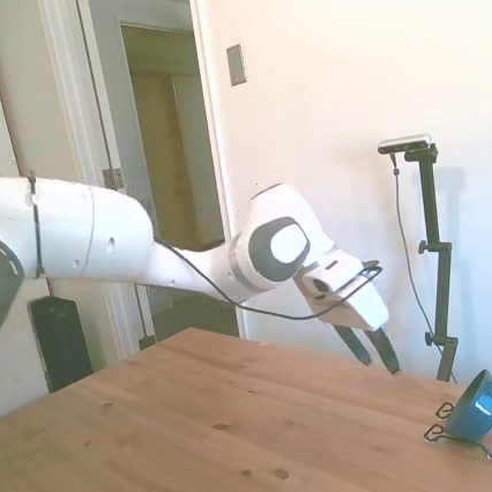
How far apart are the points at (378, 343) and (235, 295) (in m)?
0.234
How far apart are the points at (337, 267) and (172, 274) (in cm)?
24.1
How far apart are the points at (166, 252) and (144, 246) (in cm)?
13.3
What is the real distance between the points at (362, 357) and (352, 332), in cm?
4.9
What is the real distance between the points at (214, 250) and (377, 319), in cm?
26.6
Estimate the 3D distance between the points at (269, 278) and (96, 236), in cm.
24.3
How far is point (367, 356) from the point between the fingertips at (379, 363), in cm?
4.1
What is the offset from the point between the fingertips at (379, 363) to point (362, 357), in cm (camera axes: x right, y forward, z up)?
-2.1, 3.6, 0.3
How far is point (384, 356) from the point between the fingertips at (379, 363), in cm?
6.1
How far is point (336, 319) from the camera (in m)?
0.750
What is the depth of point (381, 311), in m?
0.656
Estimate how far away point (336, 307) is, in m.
0.718
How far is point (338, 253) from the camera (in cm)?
70.2
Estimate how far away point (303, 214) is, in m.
0.689
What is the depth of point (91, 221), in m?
0.486
